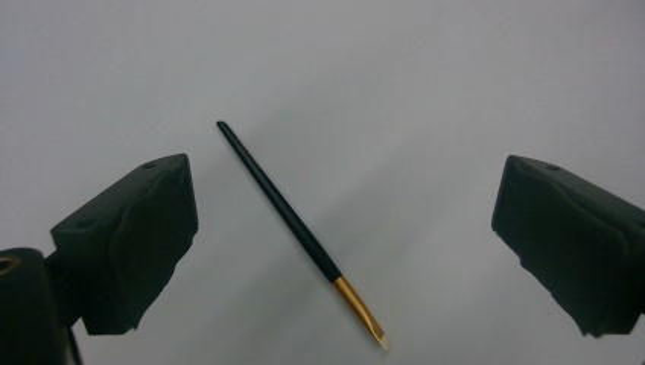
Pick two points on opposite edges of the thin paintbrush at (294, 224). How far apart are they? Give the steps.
Physical size ≈ 15.1 cm
Opposite edges: (218, 122), (387, 347)
Size in the image = √((387 - 218)² + (347 - 122)²) = 281 px
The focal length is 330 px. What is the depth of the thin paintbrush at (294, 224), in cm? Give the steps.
Distance from the camera = focal length × physical size / size in the image = 330 × 15.1 / 281 = 17.7 cm
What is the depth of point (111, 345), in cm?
15.9
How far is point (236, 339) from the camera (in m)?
0.162
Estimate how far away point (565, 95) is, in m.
0.208
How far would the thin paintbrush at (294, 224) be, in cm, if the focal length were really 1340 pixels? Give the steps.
Distance from the camera = focal length × physical size / size in the image = 1340 × 15.1 / 281 = 72.0 cm
